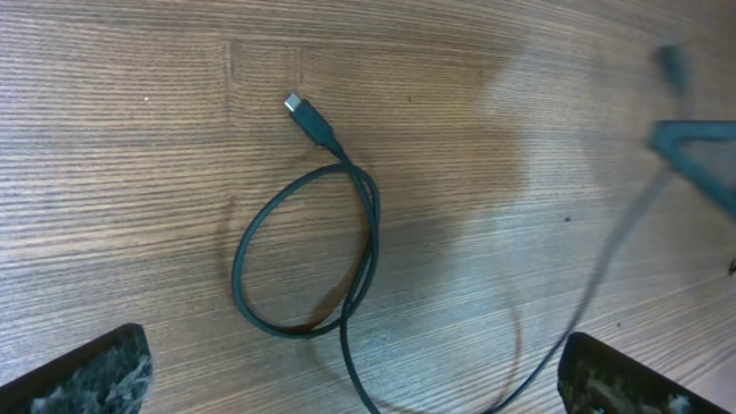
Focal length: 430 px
viewer distance to point 686,401 = 6.5 cm
range point 270,135 to point 686,401 = 19.5 cm
distance from camera to point 270,135 = 22.0 cm
closest between point 638,390 and point 689,21 = point 638,390
point 441,306 camera range = 30.2 cm
